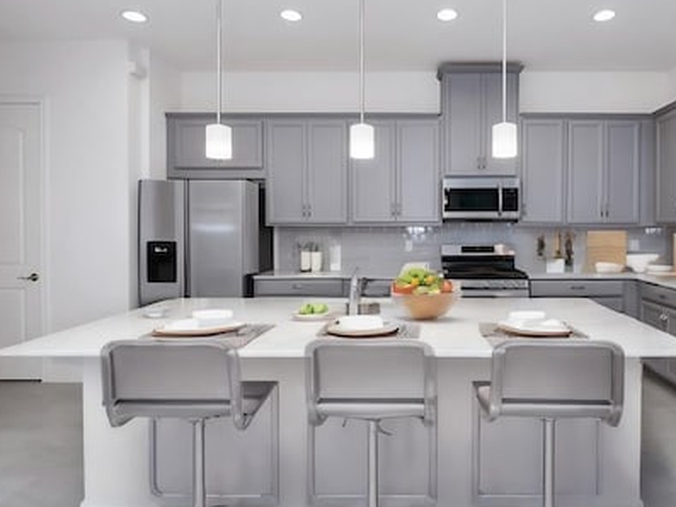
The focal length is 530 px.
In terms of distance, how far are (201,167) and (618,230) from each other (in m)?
4.07

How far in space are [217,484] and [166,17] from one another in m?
3.31

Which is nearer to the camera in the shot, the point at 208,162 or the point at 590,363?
the point at 590,363

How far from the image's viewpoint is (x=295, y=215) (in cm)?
503

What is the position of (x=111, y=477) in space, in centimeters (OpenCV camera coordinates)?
(-95, 96, 247)

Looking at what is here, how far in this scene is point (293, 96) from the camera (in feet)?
17.5

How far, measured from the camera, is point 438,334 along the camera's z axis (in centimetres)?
207

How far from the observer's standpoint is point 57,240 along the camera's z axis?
4.80 m

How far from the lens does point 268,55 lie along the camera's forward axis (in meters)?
4.83

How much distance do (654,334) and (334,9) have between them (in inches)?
118

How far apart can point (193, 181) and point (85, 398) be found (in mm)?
2600

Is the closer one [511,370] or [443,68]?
[511,370]

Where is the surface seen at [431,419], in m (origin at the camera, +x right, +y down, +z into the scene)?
(0.30, 0.52, 1.66)

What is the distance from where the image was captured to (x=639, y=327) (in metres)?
2.11

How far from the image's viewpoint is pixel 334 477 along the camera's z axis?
7.60 feet

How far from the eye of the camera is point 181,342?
1.71 metres

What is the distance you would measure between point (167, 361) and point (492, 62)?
4096mm

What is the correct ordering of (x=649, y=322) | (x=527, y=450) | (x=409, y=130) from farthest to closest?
(x=409, y=130) → (x=649, y=322) → (x=527, y=450)

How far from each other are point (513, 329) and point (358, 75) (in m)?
3.85

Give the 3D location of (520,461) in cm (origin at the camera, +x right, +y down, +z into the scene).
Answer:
(78, 88, 219)

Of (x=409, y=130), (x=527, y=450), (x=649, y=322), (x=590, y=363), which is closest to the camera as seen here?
(x=590, y=363)

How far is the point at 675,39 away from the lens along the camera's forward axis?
3981 mm

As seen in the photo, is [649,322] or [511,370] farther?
[649,322]
